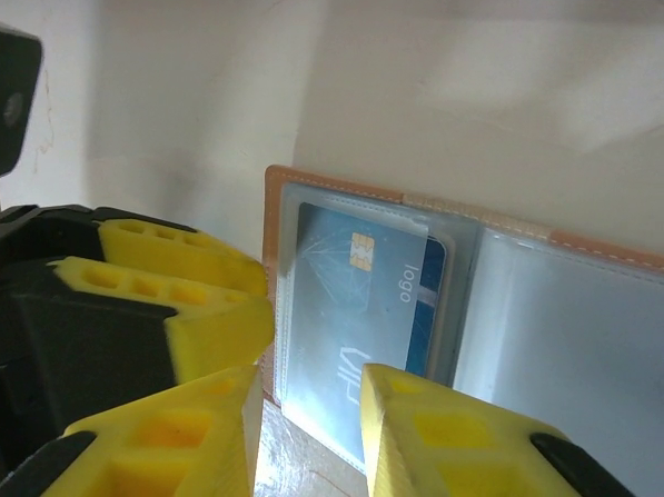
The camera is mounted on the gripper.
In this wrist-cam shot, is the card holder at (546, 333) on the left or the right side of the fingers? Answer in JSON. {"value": "right"}
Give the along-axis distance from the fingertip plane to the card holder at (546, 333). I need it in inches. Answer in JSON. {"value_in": 0.7}
